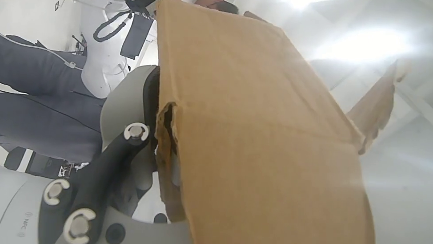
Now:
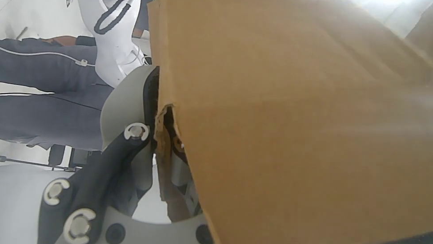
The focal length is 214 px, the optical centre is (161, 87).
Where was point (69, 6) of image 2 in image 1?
[57, 10]
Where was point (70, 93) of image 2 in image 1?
[46, 97]
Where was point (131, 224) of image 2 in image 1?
on the gripper
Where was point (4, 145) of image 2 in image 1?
out of view
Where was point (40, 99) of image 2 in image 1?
[12, 98]
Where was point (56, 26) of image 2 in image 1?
[41, 27]
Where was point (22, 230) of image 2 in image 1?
out of view
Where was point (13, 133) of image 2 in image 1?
out of view
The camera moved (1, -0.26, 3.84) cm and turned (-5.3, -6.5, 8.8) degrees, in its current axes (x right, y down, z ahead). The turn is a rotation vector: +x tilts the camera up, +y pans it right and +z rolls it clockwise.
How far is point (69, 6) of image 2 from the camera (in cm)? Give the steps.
Same point in image 1: (57, 10)
Lens distortion: small
Without the rotation = (57, 10) rotated by (5.3, 6.5, -8.8) degrees = (71, 6)
Disparity in x = 71 - 69 = 2 px, too small to triangulate
Depth by eye ≈ 306.7 cm
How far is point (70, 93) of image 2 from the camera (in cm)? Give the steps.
Same point in image 1: (46, 97)
Lens distortion: small
Without the rotation = (46, 97) rotated by (5.3, 6.5, -8.8) degrees = (77, 92)
Disparity in x = 77 - 70 = 7 px, too small to triangulate
Depth by eye ≈ 88.2 cm
